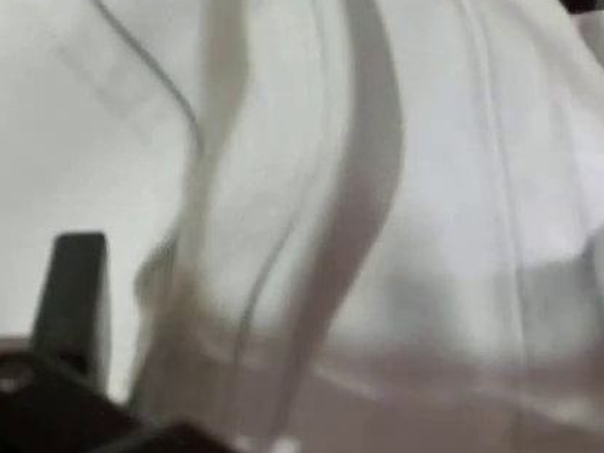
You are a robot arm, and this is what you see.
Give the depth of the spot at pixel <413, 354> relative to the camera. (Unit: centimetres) The camera is 16.6 cm from the spot at pixel <413, 354>.
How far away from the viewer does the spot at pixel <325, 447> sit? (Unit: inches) That's 6.5 in.
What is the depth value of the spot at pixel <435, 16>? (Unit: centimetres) The camera is 17.0 cm from the spot at pixel <435, 16>.
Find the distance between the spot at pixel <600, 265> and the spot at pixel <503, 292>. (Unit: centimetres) I'd say 1.8 cm.
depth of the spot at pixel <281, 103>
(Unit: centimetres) Roughly 16.9 cm from the viewpoint.
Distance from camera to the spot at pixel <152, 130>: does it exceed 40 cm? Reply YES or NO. NO.
